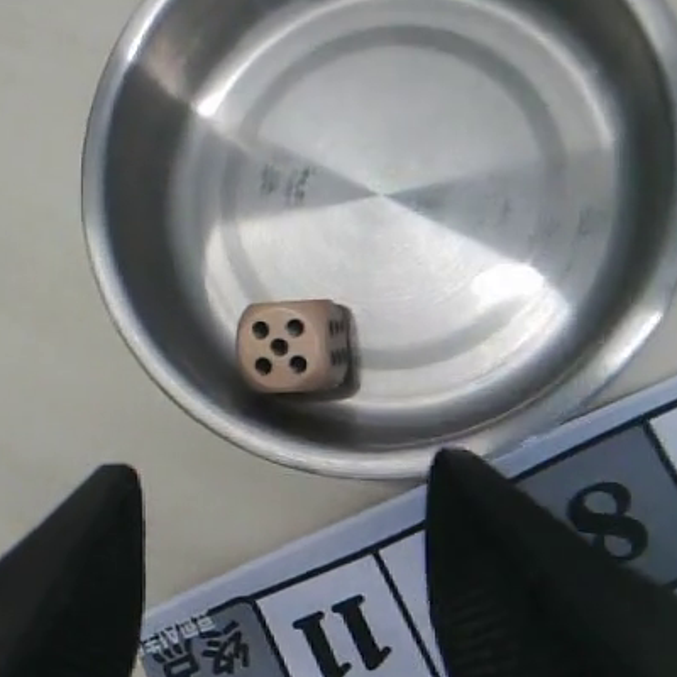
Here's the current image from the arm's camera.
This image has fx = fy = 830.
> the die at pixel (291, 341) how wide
3.7cm
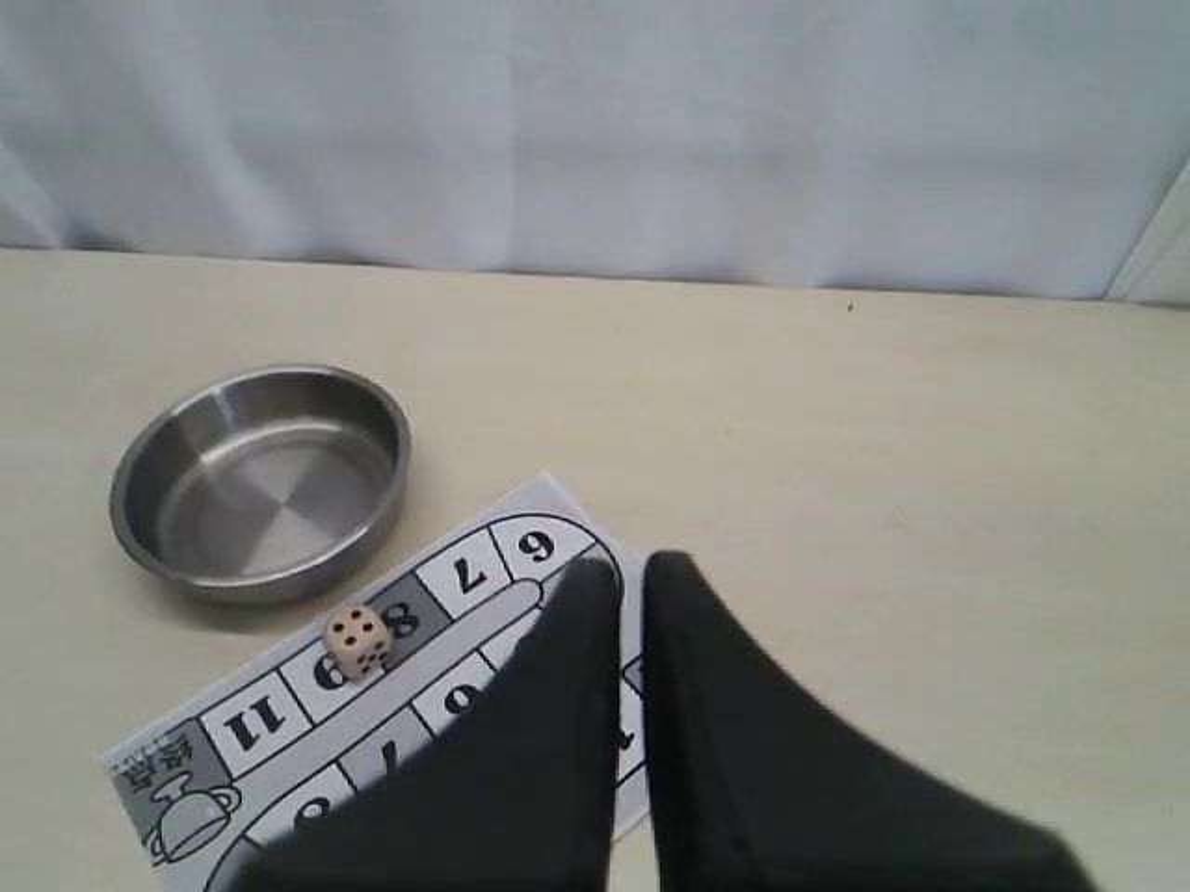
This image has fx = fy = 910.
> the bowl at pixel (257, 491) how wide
18.0cm
